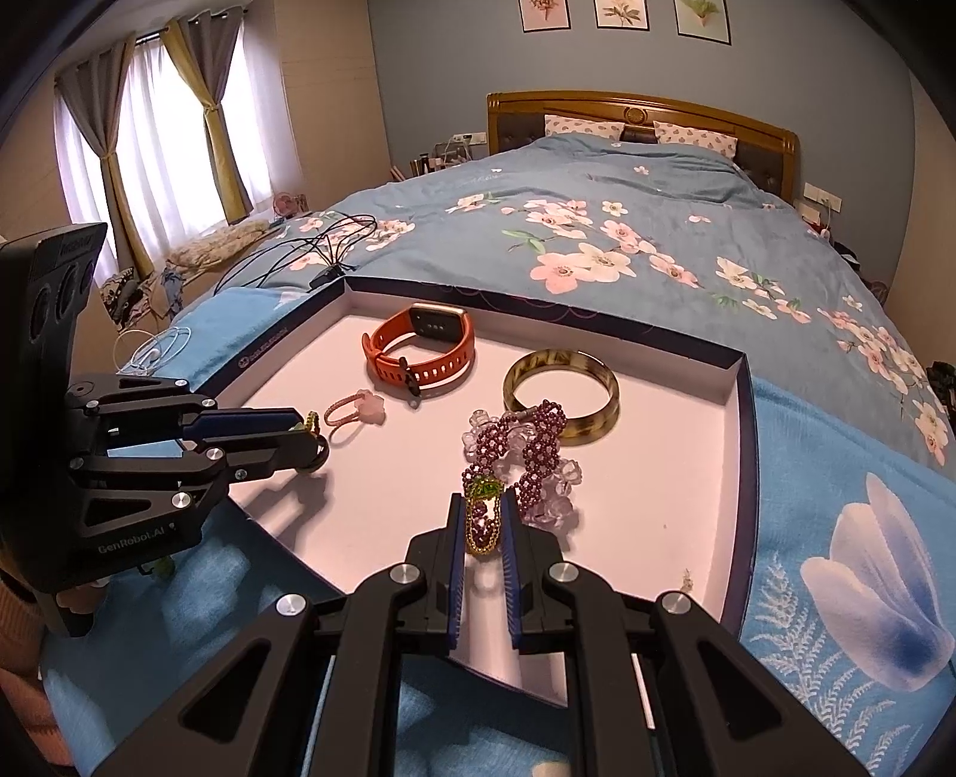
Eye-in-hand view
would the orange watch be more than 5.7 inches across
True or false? false
